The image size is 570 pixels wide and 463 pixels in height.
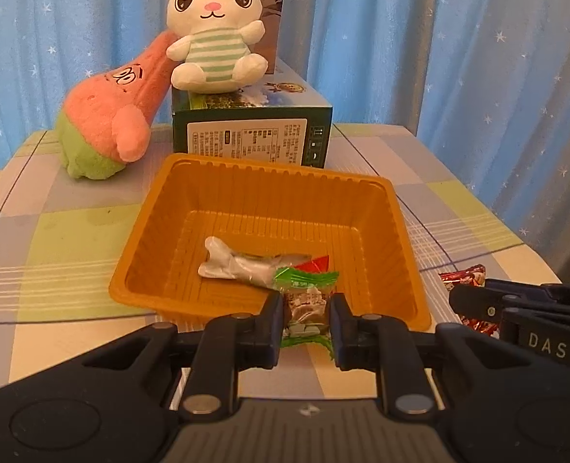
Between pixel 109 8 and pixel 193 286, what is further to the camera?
pixel 109 8

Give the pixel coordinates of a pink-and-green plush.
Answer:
(109,119)

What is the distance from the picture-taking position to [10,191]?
17.05 inches

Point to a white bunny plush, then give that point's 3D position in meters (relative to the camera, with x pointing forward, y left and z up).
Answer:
(214, 27), at (0.379, 0.088, 0.242)

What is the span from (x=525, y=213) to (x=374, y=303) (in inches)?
37.10

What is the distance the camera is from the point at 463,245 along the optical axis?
460mm

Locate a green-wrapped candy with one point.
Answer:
(306, 301)

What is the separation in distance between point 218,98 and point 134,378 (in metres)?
0.408

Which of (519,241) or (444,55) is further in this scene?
(444,55)

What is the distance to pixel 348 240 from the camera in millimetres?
440

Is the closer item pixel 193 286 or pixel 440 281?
pixel 193 286

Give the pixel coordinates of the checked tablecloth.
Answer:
(51, 245)

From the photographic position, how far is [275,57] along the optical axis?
0.514 meters

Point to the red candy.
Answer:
(464, 278)

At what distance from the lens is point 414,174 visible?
589mm

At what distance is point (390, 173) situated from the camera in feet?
1.916

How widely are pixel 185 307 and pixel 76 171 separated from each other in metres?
0.323

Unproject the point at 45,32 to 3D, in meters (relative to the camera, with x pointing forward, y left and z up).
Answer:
(0.612, 0.572, 0.450)

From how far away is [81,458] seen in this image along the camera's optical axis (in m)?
0.043

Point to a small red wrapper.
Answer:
(316, 265)

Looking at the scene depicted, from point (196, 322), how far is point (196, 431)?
11.38 inches

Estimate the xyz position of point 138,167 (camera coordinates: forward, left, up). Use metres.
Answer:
(0.516, 0.224, 0.095)

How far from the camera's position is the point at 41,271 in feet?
1.128
